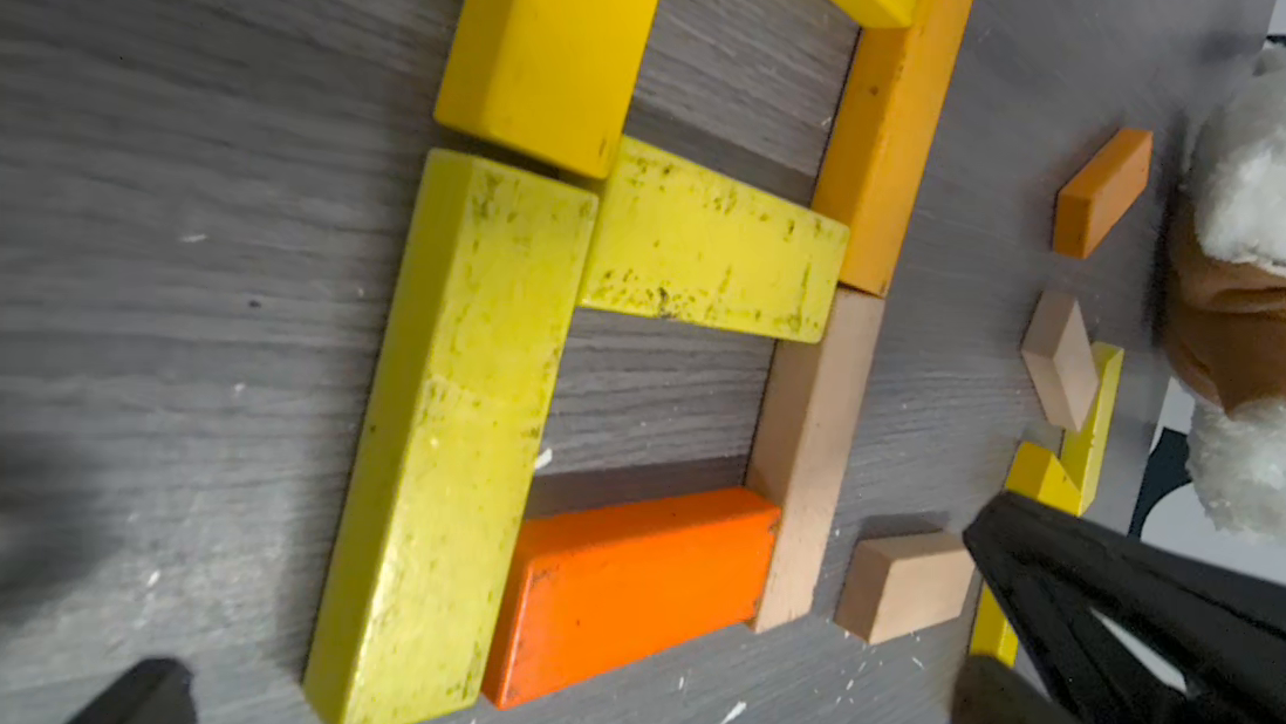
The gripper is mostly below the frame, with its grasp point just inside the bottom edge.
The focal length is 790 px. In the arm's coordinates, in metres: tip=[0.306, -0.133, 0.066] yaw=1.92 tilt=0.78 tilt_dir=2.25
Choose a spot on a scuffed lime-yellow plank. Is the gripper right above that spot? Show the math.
Scuffed lime-yellow plank: pixel (503, 227)
Going straight down, the gripper lands at: (385, 566)
Gap right in the image ≈ 0.022 m
Gap up in the image ≈ 0.048 m
Image right, in the arm's axes = (cos(yaw), sin(yaw)) = (cos(1.92), sin(1.92)) = (-0.342, 0.940)
Image up, in the arm's axes = (-sin(yaw), cos(yaw)) = (-0.940, -0.342)
Move = gap right × image right + gap up × image up = 0.022 × (-0.342, 0.940) + 0.048 × (-0.940, -0.342) = (-0.053, 0.004) m
Target = tip + move = (0.306, -0.133) + (-0.053, 0.004) = (0.253, -0.129) m
Distance to move = √((-0.053)² + 0.004²) = 0.053 m
Lined up (within 0.02 m)? 0.053 ≥ 0.02, so no
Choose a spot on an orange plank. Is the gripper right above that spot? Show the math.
Orange plank: pixel (628, 579)
Going straight down, the gripper lands at: (385, 566)
Gap right in the image ≈ 0.056 m
Gap up in the image ≈ -0.027 m
Image right, in the arm's axes = (cos(yaw), sin(yaw)) = (cos(1.92), sin(1.92)) = (-0.342, 0.940)
Image up, in the arm's axes = (-sin(yaw), cos(yaw)) = (-0.940, -0.342)
Move = gap right × image right + gap up × image up = 0.056 × (-0.342, 0.940) + (-0.027) × (-0.940, -0.342) = (0.006, 0.062) m
Target = tip + move = (0.306, -0.133) + (0.006, 0.062) = (0.312, -0.071) m
Distance to move = √(0.006² + 0.062²) = 0.062 m
Lined up (within 0.02 m)? 0.062 ≥ 0.02, so no
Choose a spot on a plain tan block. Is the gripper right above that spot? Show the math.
Plain tan block: pixel (815, 384)
Going straight down, the gripper lands at: (385, 566)
Gap right in the image ≈ 0.124 m
Gap up in the image ≈ -0.005 m (as if seen from straight overhead; perspective puts the point's pixel above the landing spot)
Image right, in the arm's axes = (cos(yaw), sin(yaw)) = (cos(1.92), sin(1.92)) = (-0.342, 0.940)
Image up, in the arm's axes = (-sin(yaw), cos(yaw)) = (-0.940, -0.342)
Move = gap right × image right + gap up × image up = 0.124 × (-0.342, 0.940) + (-0.005) × (-0.940, -0.342) = (-0.038, 0.118) m
Target = tip + move = (0.306, -0.133) + (-0.038, 0.118) = (0.268, -0.015) m
Distance to move = √((-0.038)² + 0.118²) = 0.124 m
Lined up (within 0.02 m)? 0.124 ≥ 0.02, so no
